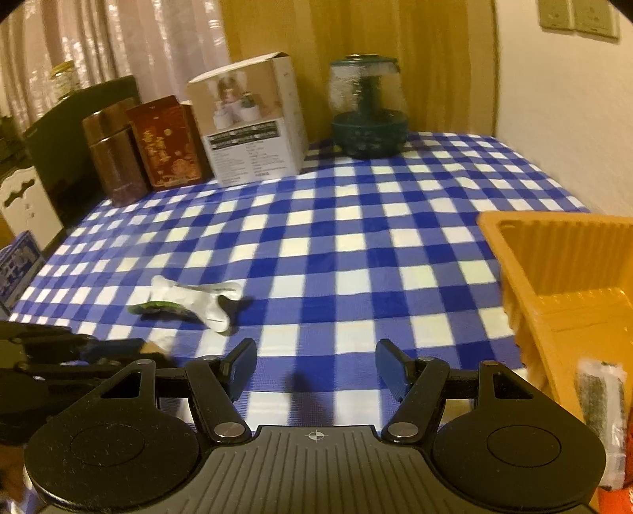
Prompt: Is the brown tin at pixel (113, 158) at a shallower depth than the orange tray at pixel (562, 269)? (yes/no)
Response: no

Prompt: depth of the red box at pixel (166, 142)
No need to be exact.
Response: ~0.42 m

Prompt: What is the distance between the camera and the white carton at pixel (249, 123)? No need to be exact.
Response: ~0.37 m

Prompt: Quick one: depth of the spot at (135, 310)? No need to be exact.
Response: ~0.24 m

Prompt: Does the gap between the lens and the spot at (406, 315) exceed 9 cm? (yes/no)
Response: yes

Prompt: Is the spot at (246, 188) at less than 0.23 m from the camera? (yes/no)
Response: no

